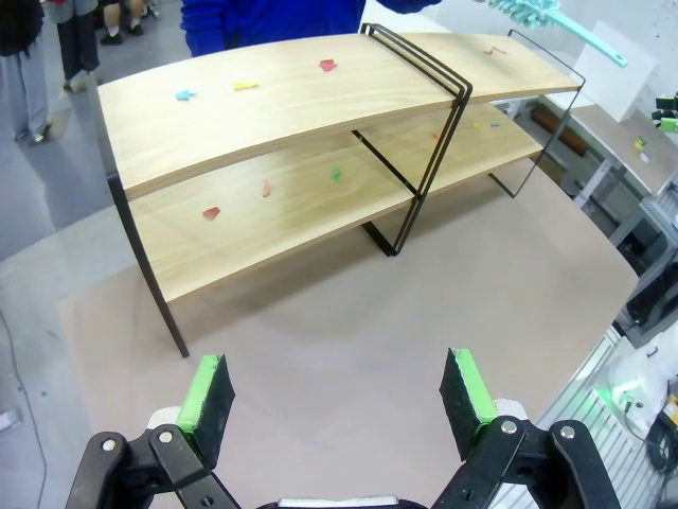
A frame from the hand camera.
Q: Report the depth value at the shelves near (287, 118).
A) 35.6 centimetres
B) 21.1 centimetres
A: A)
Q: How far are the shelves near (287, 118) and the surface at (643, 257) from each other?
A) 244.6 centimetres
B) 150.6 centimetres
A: A)
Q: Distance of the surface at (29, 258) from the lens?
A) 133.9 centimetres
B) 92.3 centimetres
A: A)
